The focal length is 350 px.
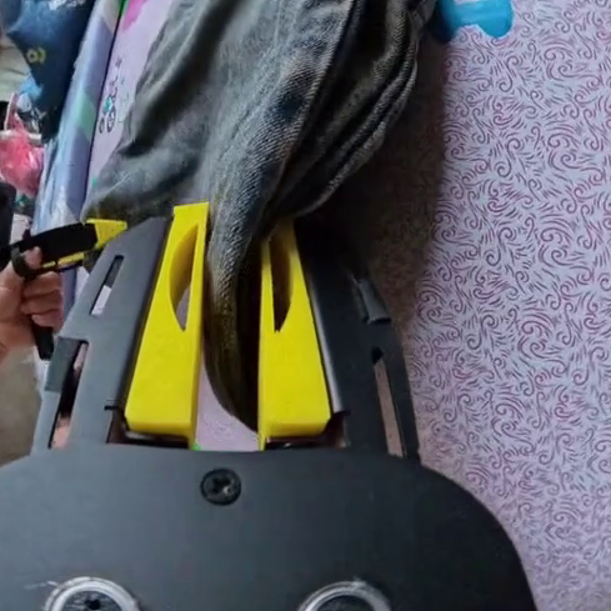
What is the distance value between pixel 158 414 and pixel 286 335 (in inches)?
1.29

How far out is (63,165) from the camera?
700mm

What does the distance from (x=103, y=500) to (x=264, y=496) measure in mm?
25

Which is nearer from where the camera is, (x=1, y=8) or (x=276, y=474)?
(x=276, y=474)

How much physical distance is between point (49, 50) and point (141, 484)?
1.11 m

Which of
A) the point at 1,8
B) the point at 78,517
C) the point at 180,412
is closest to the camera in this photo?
the point at 78,517

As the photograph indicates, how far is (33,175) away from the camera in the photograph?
1.14m

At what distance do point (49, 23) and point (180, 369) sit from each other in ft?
3.60

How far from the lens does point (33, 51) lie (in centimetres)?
58.3

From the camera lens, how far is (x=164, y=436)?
0.212 feet

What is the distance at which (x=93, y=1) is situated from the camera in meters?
0.58

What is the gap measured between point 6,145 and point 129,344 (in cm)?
174.0

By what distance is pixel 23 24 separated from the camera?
1.700 ft

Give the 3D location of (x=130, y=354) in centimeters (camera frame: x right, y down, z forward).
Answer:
(-3.7, 1.2, 7.0)

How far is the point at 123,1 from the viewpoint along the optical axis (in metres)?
0.53

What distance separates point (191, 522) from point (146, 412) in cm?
2.5

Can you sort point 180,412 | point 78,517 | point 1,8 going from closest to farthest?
point 78,517, point 180,412, point 1,8

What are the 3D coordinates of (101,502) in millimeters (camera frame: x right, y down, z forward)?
(-28, 33, 45)

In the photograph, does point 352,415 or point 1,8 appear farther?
point 1,8

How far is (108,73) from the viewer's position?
1.927ft

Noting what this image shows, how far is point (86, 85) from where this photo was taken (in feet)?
1.90

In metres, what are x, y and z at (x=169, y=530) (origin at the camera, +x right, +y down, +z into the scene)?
(-0.018, 0.035, 0.046)

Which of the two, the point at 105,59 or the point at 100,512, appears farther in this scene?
the point at 105,59
